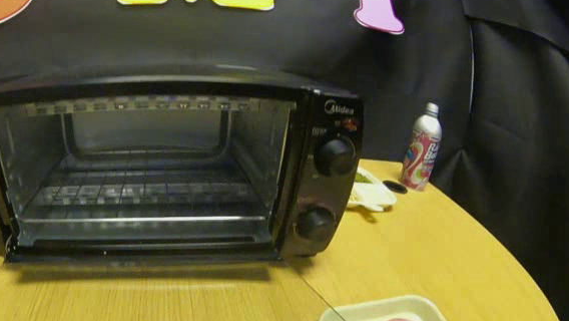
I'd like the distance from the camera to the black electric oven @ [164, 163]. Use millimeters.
Maybe 385 mm.
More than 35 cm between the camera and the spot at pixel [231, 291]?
No.
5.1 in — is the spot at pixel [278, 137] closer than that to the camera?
No.
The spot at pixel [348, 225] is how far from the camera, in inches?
Around 15.4 in.
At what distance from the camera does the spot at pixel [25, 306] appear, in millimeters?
161 mm from the camera.
